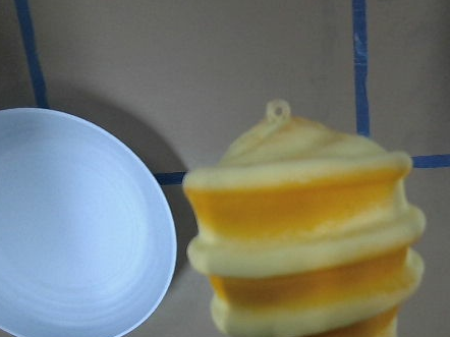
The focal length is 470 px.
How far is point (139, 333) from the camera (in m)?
0.42
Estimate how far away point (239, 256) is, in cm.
10.3
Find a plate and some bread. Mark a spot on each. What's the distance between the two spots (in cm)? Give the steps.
Plate: pixel (55, 228), depth ~ 39.3 cm
Bread: pixel (305, 264), depth ~ 9.9 cm
Offset across the image ~ 19.3 cm
Depth offset = 39.3 - 9.9 = 29.4 cm
Distance = sqrt(offset across the image**2 + depth offset**2) = sqrt(19.3**2 + 29.4**2) = 35.2 cm
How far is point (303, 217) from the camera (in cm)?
9.9
